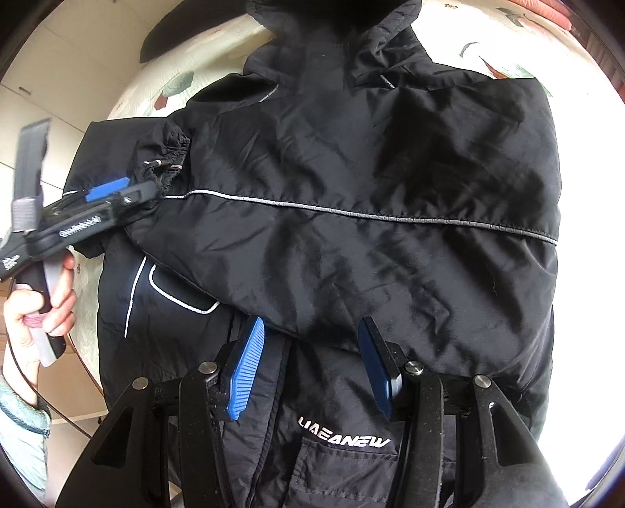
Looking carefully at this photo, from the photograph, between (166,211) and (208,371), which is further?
(166,211)

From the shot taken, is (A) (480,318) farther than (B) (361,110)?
No

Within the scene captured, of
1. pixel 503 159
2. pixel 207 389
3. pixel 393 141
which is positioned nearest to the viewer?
pixel 207 389

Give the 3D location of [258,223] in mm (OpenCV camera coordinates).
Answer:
(-41, -28, 180)

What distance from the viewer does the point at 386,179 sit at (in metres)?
0.168

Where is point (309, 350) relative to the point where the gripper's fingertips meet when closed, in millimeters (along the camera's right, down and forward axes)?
(-2, 29, 37)

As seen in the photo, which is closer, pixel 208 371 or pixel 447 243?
pixel 208 371

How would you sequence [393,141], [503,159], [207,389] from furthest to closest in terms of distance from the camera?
[393,141] > [503,159] > [207,389]

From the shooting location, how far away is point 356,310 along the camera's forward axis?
0.490 ft

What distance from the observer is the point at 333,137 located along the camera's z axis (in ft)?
0.604

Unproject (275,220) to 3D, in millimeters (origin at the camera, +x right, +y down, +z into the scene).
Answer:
(-28, -30, 180)

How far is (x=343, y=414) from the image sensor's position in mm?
145

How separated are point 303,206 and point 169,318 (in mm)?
175

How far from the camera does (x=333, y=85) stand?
7.67 inches

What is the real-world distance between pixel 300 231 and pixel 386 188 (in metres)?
0.072

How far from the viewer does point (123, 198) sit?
0.451 feet

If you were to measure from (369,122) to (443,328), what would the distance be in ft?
0.551

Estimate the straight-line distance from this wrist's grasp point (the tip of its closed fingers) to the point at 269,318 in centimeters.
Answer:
4.5

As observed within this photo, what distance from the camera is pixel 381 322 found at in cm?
14.4

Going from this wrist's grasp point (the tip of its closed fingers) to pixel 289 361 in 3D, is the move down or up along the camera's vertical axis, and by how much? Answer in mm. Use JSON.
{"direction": "down", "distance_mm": 42}

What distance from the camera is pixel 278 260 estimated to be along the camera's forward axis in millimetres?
171

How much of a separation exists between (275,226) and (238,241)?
1.19 inches

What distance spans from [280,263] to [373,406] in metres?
0.125

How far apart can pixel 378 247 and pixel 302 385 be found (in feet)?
0.382

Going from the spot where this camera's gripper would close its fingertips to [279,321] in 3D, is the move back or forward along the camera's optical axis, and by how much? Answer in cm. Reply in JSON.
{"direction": "forward", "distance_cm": 3.1}

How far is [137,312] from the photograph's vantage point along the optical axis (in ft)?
0.726

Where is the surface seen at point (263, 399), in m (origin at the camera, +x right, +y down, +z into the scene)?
(-0.040, 0.115, 0.171)
